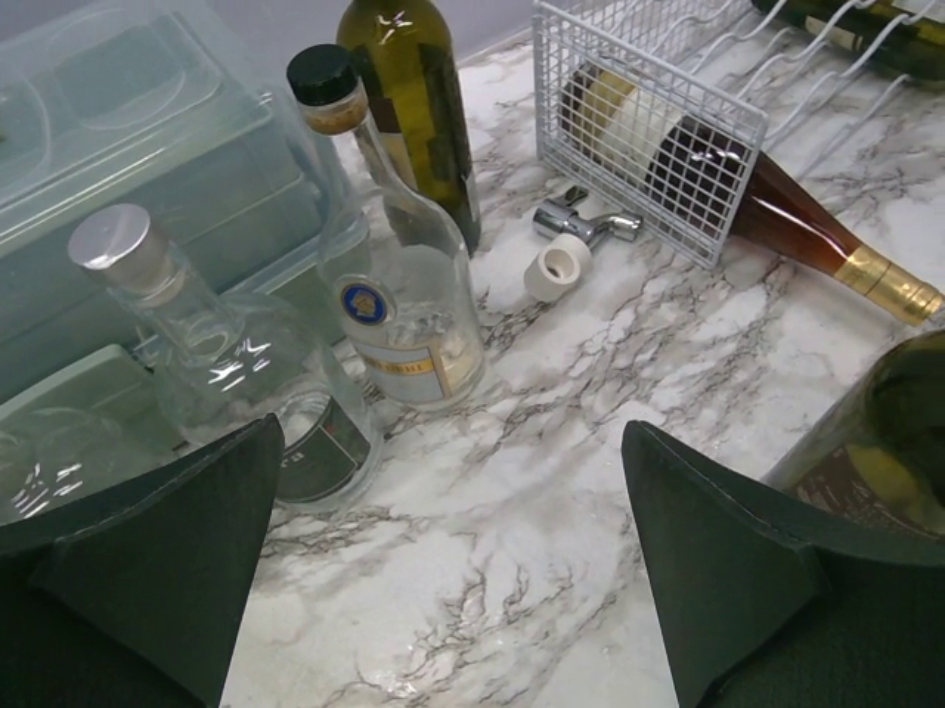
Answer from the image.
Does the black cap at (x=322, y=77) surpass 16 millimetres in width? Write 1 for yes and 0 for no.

1

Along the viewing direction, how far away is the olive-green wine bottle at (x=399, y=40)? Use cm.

34.1 centimetres.

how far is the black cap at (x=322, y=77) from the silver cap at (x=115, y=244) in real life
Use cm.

It comes to 10.4 centimetres.

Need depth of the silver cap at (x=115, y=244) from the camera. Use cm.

21.8 centimetres or so.

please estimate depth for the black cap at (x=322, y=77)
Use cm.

23.2 centimetres.

